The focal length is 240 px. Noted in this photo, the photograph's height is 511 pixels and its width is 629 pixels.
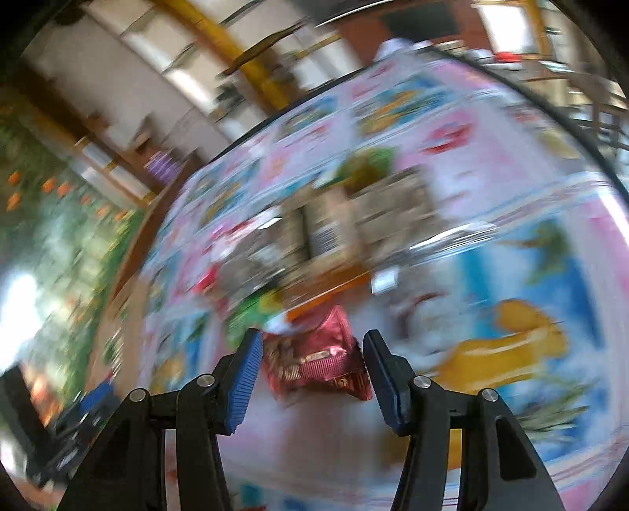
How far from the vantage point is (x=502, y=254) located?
0.352 feet

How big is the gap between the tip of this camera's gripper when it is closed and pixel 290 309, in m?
0.041

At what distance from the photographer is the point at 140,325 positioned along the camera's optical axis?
34.2 cm

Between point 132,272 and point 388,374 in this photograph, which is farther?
point 132,272

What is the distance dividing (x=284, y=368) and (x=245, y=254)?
12.2cm

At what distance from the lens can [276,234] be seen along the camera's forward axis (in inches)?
8.15

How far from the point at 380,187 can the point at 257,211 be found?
0.175 metres

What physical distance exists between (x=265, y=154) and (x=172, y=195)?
1.276 m

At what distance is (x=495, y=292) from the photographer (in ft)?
0.338

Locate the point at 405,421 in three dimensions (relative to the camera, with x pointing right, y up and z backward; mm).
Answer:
(29, -46, -60)

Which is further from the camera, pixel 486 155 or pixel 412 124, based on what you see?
pixel 412 124

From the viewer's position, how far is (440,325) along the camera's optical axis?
117 millimetres

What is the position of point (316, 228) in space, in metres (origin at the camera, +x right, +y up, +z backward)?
(0.004, 0.033, -0.183)

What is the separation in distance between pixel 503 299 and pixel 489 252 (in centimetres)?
3.0

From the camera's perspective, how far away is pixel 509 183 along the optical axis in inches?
4.52

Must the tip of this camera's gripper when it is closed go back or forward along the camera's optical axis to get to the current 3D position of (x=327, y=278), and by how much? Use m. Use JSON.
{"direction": "forward", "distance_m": 0.026}

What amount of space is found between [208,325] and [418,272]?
20.8cm

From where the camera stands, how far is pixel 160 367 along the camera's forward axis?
26.2 centimetres

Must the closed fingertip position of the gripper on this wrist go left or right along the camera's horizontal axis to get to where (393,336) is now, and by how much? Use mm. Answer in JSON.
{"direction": "right", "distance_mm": 47}

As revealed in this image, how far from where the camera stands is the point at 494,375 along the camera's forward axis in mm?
85

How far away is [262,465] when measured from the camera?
0.128m

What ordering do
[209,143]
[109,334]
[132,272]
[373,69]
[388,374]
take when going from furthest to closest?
[209,143], [132,272], [109,334], [373,69], [388,374]

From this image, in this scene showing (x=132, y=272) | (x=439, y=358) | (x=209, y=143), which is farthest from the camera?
(x=209, y=143)

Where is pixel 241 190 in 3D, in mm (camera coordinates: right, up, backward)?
(-114, 134, -370)

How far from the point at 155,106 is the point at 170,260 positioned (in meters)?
1.642

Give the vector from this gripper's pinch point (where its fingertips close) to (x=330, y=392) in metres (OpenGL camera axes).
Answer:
(0.011, -0.037, -0.006)
